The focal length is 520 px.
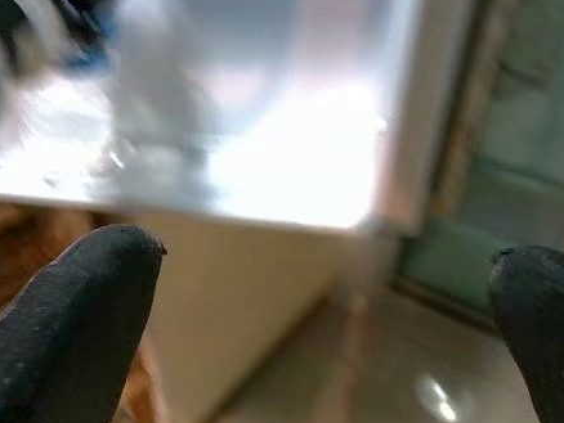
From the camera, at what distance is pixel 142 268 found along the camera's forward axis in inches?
3.61

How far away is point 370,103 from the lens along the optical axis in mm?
381

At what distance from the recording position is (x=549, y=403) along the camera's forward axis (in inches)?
3.26

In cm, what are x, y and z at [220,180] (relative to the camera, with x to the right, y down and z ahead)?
(-4.6, -2.3, 38.8)

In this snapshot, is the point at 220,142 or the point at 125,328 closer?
the point at 125,328

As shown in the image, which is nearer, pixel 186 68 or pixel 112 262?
pixel 112 262

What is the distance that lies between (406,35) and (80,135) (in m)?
0.258

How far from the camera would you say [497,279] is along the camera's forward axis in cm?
9.7

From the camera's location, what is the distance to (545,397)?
0.276 ft

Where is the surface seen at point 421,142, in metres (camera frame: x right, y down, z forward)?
(0.102, -0.051, 0.382)

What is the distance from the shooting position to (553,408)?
0.268 ft

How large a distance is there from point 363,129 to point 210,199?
0.415 ft

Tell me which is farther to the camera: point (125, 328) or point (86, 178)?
point (86, 178)

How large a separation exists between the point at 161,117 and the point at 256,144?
0.251ft

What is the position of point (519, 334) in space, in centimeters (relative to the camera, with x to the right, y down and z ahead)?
(4.1, 2.1, 9.0)

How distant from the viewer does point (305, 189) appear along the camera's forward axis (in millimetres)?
384

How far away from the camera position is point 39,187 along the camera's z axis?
0.388 meters

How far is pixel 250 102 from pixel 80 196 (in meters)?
0.143

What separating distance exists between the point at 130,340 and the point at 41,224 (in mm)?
566

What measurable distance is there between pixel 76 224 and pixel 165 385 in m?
0.320

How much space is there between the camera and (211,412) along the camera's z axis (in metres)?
0.928
